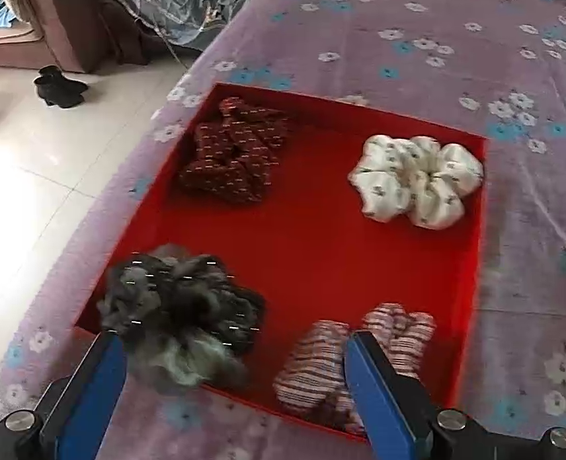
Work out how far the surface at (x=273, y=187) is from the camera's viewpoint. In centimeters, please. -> 31.5 centimeters
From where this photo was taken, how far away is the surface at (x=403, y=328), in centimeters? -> 22.7 centimeters
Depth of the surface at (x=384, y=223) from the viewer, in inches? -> 11.5 inches
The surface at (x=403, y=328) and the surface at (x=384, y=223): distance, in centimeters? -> 9.1 centimeters
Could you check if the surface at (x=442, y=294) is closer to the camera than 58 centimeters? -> yes
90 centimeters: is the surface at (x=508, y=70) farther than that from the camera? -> no
